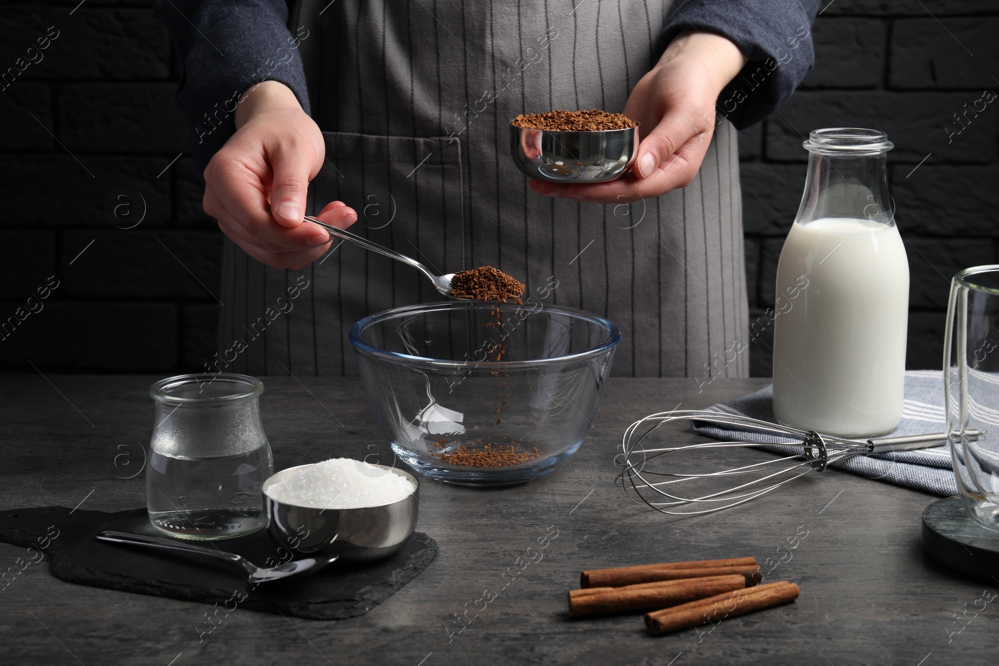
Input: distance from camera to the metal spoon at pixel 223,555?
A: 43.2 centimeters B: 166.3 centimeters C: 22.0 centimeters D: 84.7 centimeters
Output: D
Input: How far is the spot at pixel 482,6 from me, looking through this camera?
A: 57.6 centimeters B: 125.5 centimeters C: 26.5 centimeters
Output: B
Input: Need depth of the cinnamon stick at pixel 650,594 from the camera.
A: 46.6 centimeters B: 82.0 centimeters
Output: B
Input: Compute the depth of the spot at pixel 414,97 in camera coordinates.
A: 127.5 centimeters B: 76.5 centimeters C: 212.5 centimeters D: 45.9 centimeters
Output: A
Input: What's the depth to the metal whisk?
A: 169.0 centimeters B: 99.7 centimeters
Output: B
